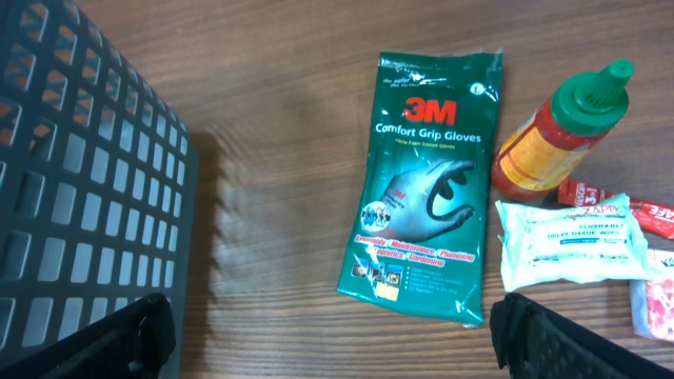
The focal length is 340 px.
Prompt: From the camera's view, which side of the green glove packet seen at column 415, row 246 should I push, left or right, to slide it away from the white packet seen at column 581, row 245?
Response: right

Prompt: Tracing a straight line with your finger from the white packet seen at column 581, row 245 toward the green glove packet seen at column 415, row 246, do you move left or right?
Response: left

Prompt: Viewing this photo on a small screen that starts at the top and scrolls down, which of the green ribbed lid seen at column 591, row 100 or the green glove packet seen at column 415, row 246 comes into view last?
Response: the green glove packet

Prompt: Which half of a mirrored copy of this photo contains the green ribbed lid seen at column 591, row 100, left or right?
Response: left

